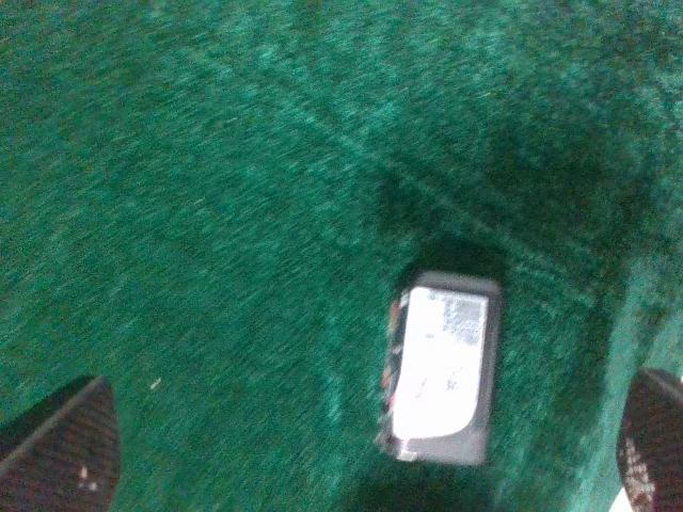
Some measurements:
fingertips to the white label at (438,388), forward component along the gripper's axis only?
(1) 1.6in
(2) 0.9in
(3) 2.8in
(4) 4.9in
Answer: 4
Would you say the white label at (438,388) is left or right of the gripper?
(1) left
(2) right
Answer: 2
